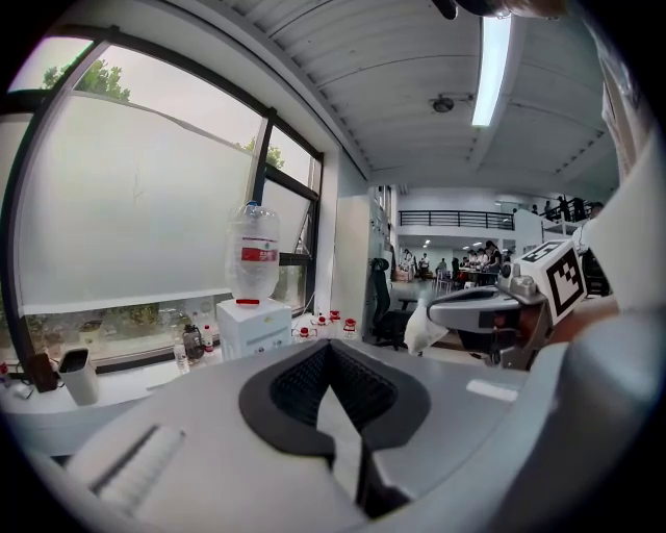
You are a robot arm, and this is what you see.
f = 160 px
Give the 3D distance separating pixel [412, 307] and the point @ [420, 331]. Answer in centimeters. Round it. Say it as you would aloud.
Two hundred four centimetres.
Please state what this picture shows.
The picture shows a wide-angle view past a grey gripper into a bright indoor space with large windows and an upturned water bottle on a white dispenser.
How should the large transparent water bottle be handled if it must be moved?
It should be kept steady and lifted with firm support, as it is bulky and could spill any water it holds.
Farther one, pixel [388, 174] or pixel [298, 120]?
Pixel [388, 174].
Checking: how far is the point @ [420, 331] from my camera right now (centimeters)? Round it. Say it as you would aloud.
Eighteen centimetres.
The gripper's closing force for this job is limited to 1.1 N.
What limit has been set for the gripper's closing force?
1.1 N
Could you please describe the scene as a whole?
A fisheye camera looks over a grey gripper towards a windowsill counter holding bottles and other items. On the right, another device bears a black-and-white square marker. Beyond it, a large hall with a railed upper level contains several people in the background.
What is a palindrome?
A palindrome is a word or phrase that reads the same forwards and backwards.
Report the depth value at pixel [351, 299]. Answer in centimeters. Round it. Say it as you would aloud.
One hundred seventy-three centimetres.
